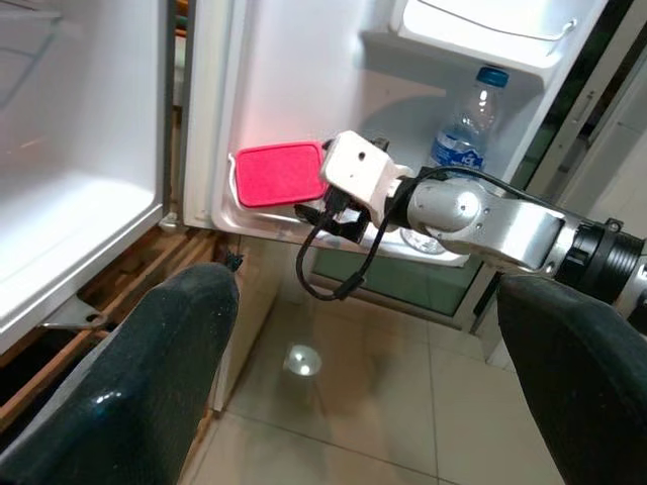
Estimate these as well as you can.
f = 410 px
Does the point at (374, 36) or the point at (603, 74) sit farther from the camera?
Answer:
The point at (603, 74)
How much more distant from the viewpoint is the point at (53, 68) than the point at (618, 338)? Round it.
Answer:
Around 35 centimetres
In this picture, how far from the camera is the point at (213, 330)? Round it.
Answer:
Around 8 centimetres
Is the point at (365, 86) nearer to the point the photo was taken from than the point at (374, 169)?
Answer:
No
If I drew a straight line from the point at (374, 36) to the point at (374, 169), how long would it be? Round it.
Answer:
Around 13 centimetres
